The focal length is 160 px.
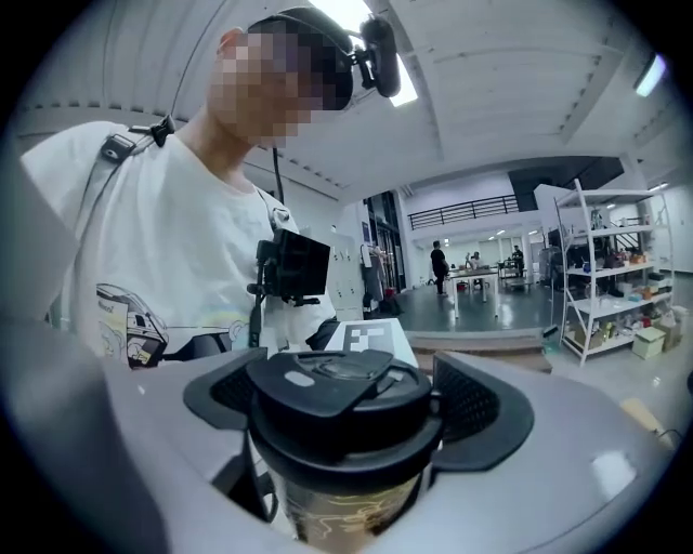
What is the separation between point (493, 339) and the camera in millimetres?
1574

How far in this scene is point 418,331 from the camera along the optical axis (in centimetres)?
222.0

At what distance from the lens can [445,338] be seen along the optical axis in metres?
1.944

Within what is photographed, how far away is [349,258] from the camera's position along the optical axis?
2.197 meters

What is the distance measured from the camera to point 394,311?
322.9 centimetres
